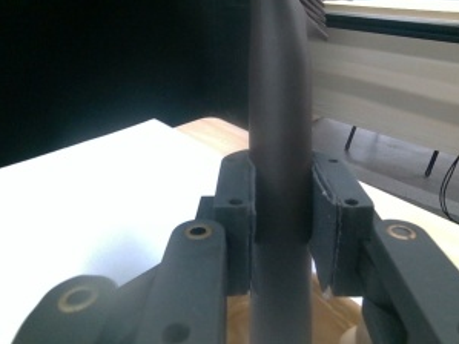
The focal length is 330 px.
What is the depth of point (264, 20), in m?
0.090
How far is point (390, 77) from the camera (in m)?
1.299
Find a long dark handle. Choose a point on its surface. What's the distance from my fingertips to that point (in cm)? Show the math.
Where the fingertips would meet: pixel (276, 178), depth ≈ 11.2 cm
Long dark handle: pixel (278, 129), depth ≈ 9.1 cm
Ahead = object depth - fingertip depth = 9.1 - 11.2 = -2.1 cm
Right of the fingertips ≈ -0.1 cm
Down from the fingertips ≈ -1.4 cm
Distance = √(ahead² + right² + down²) = √((-2.1)² + (-0.1)² + (-1.4)²) = 2.5 cm
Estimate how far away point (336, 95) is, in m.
1.512
